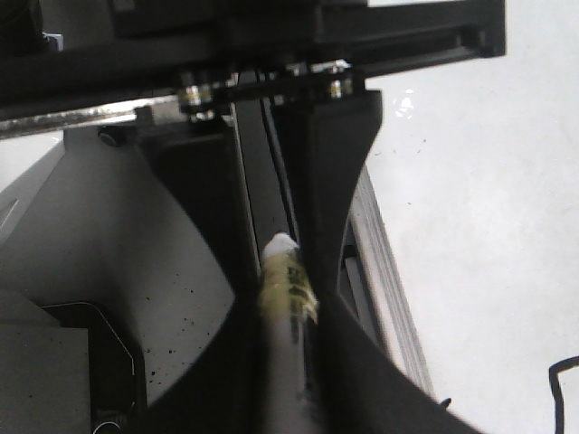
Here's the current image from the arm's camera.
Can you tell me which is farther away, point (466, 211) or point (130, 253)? point (130, 253)
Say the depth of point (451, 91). 289 mm
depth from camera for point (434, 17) 122 mm
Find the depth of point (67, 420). 722 mm
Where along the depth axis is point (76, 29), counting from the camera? 102 mm
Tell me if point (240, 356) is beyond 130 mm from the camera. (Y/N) N
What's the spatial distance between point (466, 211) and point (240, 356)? 217 mm
